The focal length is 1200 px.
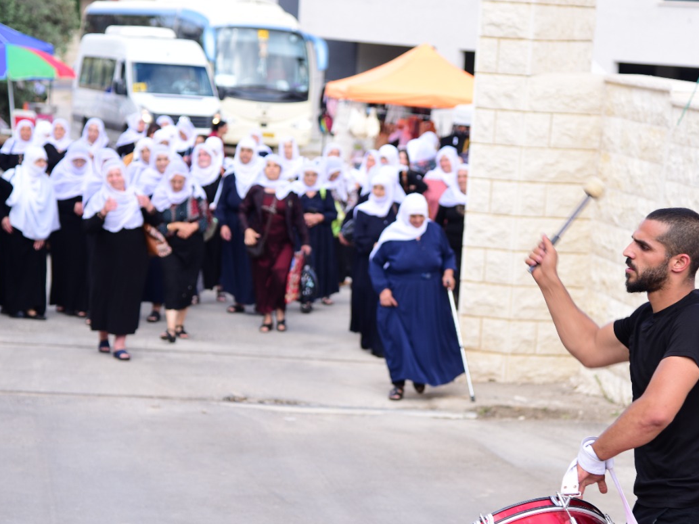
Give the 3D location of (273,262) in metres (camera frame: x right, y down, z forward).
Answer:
(-0.78, 0.00, 12.50)

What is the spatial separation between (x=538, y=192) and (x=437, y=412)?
2.13 metres

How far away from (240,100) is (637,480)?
25734 mm

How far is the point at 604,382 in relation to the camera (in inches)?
401

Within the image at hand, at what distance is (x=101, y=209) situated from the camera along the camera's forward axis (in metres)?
10.6

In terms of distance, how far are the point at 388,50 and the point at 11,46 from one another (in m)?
18.0

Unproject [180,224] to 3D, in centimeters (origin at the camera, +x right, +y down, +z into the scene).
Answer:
(-161, -35, 1159)

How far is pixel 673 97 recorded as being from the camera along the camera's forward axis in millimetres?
9308

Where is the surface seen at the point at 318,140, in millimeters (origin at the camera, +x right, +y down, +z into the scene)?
(-943, -3716, 36863)

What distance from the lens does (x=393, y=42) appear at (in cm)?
3417

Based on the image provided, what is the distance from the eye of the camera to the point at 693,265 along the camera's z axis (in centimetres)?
392

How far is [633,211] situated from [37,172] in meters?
5.98

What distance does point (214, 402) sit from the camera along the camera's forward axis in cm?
977

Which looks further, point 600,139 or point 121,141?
point 121,141

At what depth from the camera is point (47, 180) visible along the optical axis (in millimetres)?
12229

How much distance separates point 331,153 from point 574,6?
18.3 feet

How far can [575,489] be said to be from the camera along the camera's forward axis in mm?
3821

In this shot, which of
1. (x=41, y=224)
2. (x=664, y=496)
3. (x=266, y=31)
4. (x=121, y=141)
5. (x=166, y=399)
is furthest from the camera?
(x=266, y=31)

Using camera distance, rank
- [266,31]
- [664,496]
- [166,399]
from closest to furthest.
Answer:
[664,496] → [166,399] → [266,31]

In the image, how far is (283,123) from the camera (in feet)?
96.9

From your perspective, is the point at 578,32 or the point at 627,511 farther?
the point at 578,32

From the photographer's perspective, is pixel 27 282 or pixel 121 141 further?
pixel 121 141

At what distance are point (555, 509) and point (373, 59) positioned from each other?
113 ft
